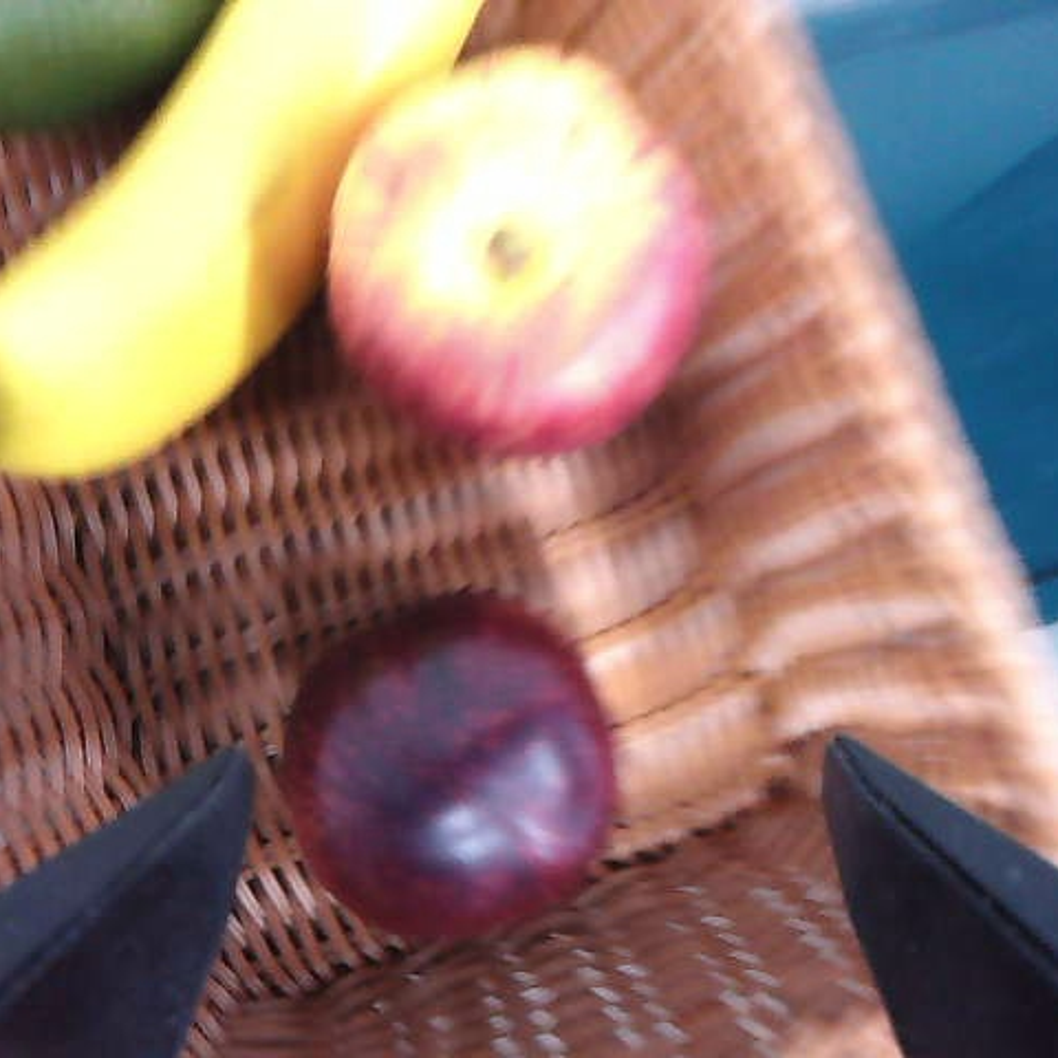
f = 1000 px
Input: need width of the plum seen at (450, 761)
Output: 5.5 cm
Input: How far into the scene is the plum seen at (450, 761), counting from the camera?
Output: 15.4 cm
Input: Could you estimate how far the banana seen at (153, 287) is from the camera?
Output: 16.8 cm
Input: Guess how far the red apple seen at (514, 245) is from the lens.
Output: 16.3 cm
